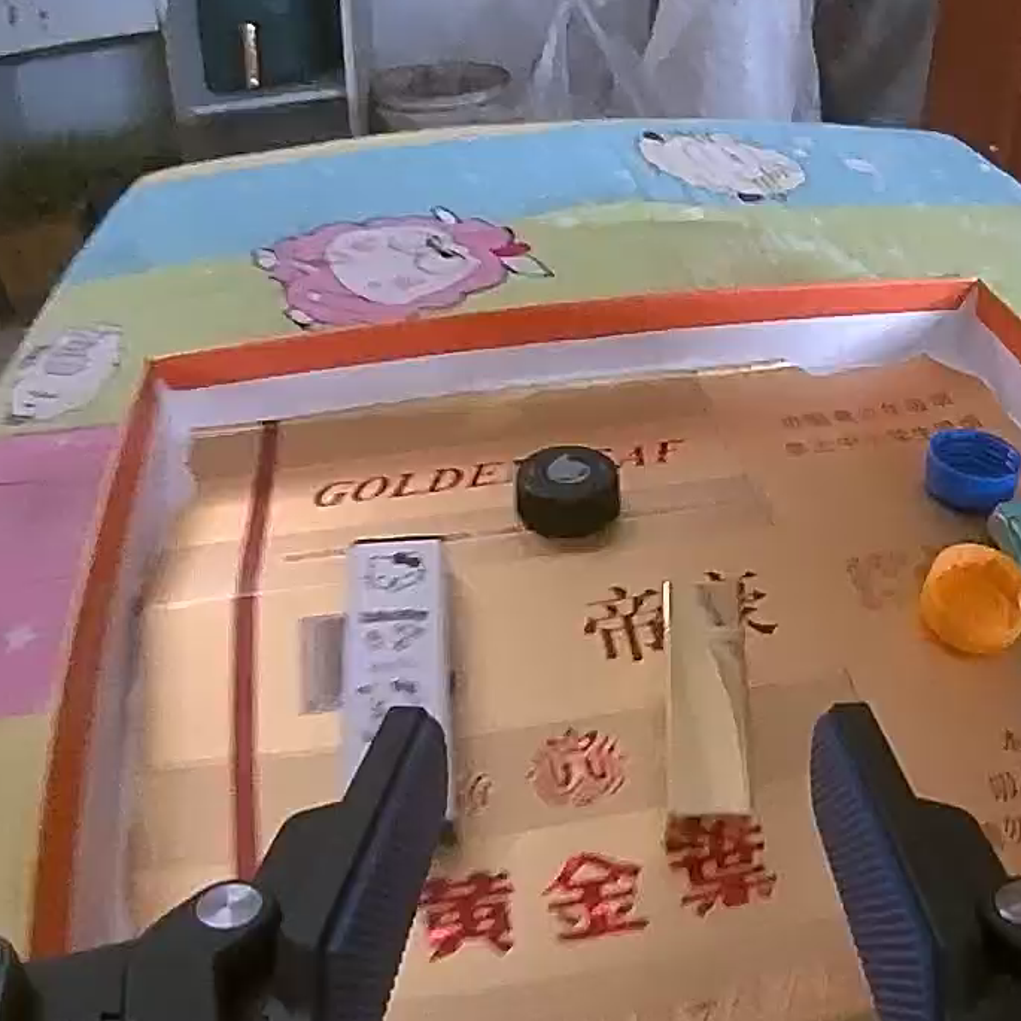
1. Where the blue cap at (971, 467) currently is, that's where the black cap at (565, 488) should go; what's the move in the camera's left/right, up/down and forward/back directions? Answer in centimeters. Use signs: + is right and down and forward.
12.1, -0.6, 1.8
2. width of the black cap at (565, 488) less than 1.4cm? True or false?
False.
